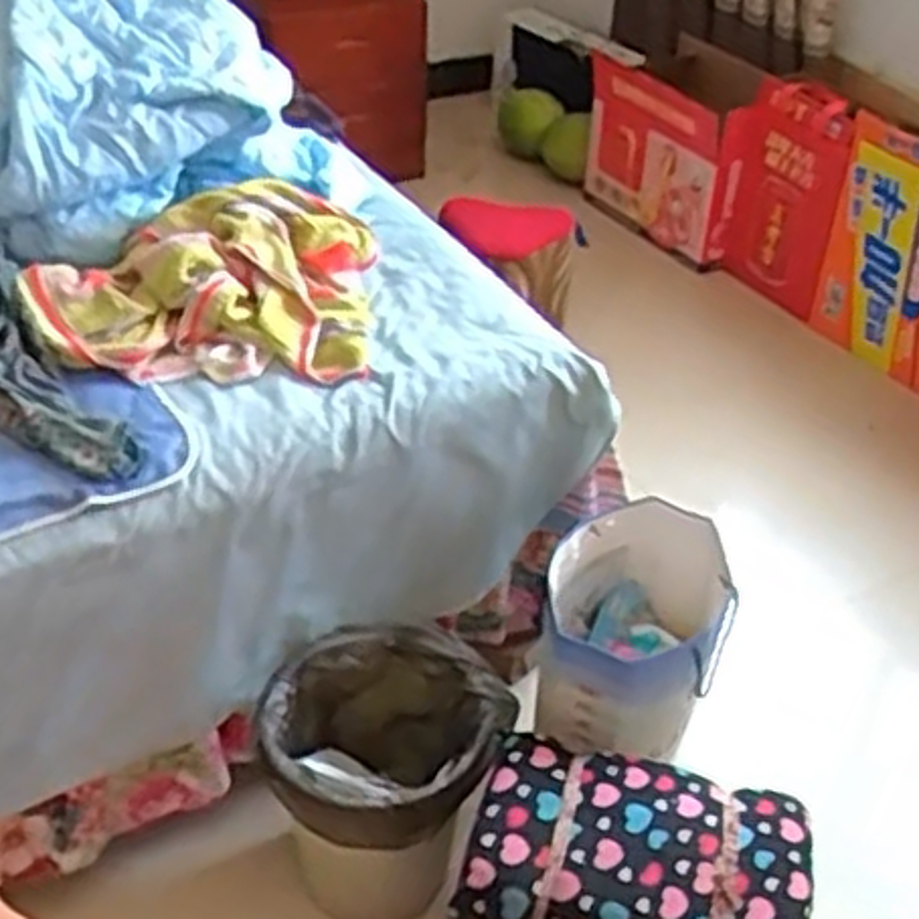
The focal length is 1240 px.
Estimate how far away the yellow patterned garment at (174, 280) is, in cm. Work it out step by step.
Edge pixels: (15, 284), (366, 286)
Actual size ≈ 42.7 cm
Apparent size = √((366 − 15)² + (286 − 284)²) = 351 px
Depth = focal length × actual size ÷ apparent size = 1240 × 42.7 ÷ 351 = 150.8 cm
